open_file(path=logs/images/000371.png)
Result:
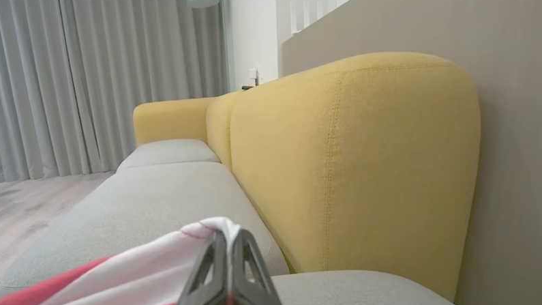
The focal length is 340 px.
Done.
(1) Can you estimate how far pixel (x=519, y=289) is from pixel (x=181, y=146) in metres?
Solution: Around 1.93 m.
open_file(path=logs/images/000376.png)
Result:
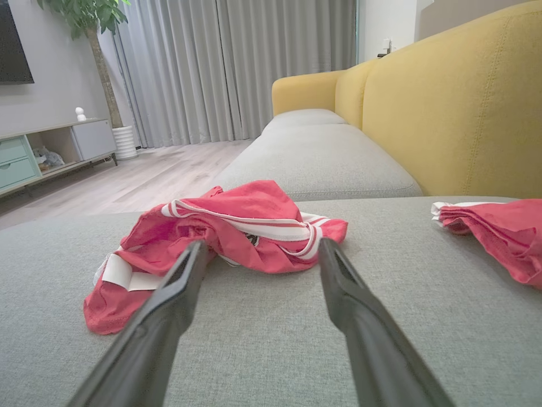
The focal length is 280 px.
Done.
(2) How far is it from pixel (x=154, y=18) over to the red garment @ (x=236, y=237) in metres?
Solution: They're about 4.17 m apart.
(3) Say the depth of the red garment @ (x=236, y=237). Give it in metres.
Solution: Roughly 0.26 m.
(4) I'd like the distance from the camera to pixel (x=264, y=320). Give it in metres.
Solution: 0.23 m, roughly.
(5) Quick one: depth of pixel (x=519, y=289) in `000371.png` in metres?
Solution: Depth: 0.58 m.
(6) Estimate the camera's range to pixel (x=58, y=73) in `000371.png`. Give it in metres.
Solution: About 3.30 m.
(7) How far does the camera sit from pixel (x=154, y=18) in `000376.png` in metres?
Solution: It's 3.46 m away.
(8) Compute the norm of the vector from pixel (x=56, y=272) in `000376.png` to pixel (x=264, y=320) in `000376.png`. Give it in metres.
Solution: They're about 0.28 m apart.
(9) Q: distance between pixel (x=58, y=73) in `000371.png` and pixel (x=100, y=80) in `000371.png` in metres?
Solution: roughly 0.41 m
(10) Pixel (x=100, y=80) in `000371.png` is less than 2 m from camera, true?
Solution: no
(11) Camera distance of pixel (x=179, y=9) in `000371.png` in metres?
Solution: The camera is 3.57 m from pixel (x=179, y=9) in `000371.png`.
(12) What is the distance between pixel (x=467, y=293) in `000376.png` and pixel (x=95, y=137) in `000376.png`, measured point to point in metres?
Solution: Looks like 3.17 m.
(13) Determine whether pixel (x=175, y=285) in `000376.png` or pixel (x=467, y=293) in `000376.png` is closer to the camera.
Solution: Pixel (x=175, y=285) in `000376.png` is nearer the lens.
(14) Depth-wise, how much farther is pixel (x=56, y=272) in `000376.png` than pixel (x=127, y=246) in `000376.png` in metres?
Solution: Roughly 0.07 m farther from the camera.
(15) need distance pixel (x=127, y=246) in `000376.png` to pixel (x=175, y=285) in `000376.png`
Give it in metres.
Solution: Roughly 0.20 m in a straight line.
